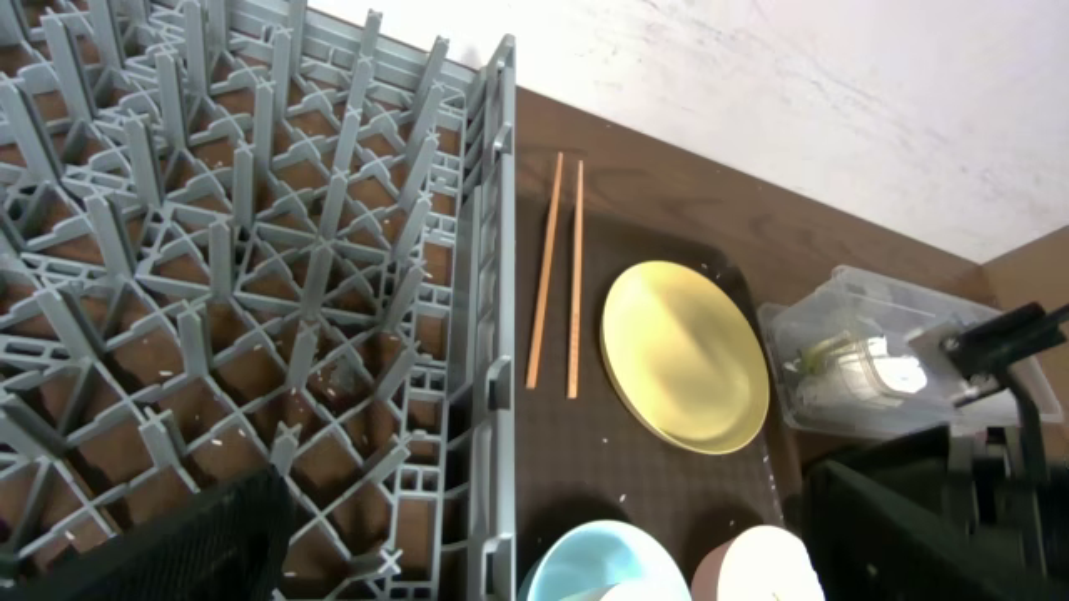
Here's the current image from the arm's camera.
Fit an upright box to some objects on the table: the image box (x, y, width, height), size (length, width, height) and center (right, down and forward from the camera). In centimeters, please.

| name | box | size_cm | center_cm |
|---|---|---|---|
| yellow plate | [601, 262, 167, 192] | [18.0, 16.2, 1.7] | [13.8, 5.1, 49.7] |

